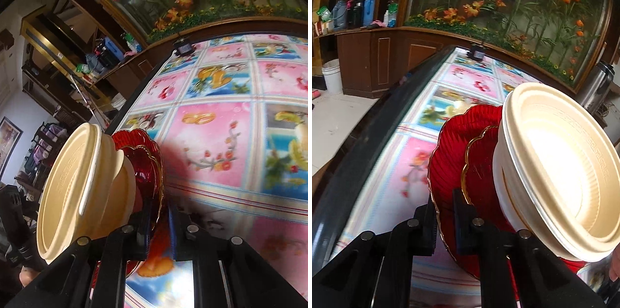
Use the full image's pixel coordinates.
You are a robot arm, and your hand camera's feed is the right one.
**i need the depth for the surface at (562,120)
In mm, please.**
It's 140 mm away.

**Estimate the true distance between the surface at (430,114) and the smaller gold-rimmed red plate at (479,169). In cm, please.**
12.0 cm or so.

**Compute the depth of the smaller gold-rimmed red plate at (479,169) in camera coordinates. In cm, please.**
13.1 cm or so.

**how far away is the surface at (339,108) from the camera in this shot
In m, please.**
Somewhere near 1.046 m.

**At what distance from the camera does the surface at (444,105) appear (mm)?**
About 234 mm from the camera.

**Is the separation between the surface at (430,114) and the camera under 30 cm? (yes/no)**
Yes

